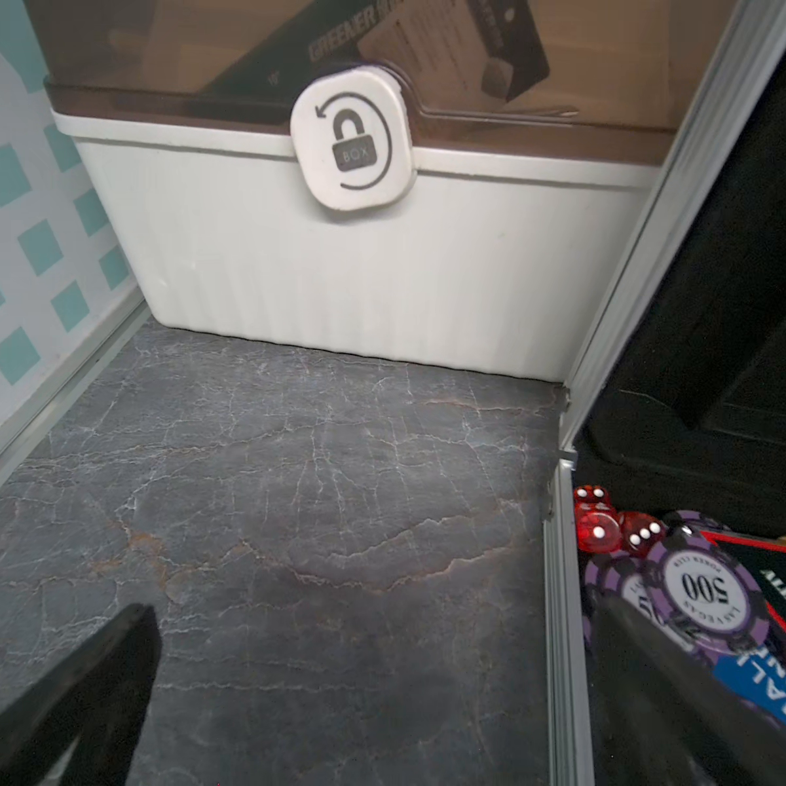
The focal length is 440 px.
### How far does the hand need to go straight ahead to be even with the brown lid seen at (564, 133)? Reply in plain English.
The brown lid seen at (564, 133): 13.3 cm.

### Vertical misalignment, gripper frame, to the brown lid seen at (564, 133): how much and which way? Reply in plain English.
Approximately 9.1 cm up.

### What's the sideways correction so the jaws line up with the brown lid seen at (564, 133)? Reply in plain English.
It's 7.5 cm right.

